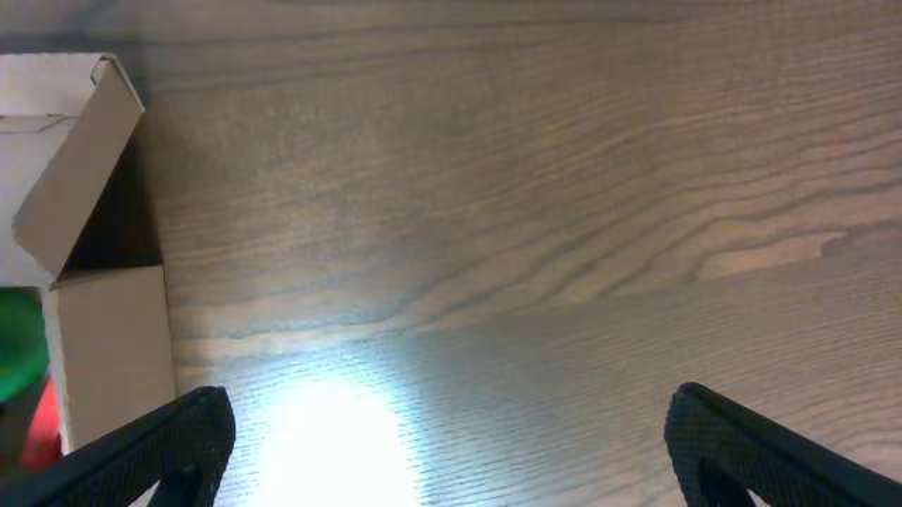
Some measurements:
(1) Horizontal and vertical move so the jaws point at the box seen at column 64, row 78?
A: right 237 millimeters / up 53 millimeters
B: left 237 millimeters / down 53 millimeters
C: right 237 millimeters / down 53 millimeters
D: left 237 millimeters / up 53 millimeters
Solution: D
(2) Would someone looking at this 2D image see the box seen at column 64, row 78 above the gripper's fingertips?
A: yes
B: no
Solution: A
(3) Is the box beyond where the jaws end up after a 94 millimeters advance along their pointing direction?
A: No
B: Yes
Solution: B
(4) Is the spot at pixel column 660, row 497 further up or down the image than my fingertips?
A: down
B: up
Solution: A
